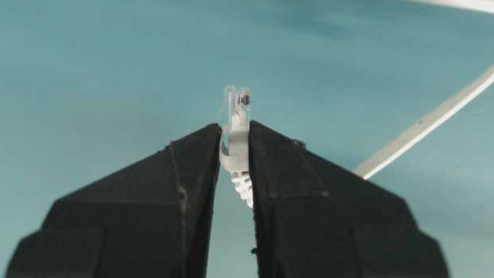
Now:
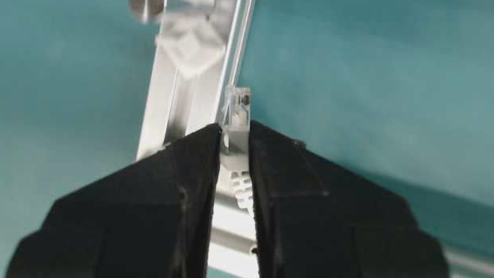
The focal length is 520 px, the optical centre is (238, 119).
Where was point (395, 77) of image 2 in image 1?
out of view
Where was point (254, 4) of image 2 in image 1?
out of view
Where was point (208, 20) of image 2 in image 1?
out of view
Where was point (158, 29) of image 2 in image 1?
out of view
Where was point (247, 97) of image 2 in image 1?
moved
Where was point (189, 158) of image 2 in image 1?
on the gripper
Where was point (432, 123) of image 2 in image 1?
out of view
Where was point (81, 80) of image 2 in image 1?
out of view
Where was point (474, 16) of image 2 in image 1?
out of view
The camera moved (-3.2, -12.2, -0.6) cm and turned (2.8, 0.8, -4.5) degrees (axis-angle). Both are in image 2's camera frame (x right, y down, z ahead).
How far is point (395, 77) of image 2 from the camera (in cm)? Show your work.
Same point in image 1: out of view, so can't triangulate
Depth ≈ 21.2 cm
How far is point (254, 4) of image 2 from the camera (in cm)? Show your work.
Same point in image 1: out of view, so can't triangulate
Depth ≈ 21.7 cm
